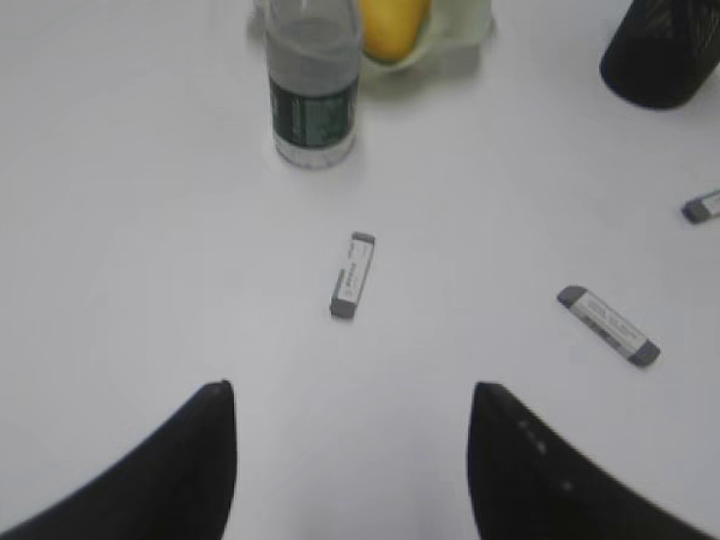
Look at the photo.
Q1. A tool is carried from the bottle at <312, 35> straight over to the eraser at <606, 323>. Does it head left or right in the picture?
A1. Right.

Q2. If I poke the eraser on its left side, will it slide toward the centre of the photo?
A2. No.

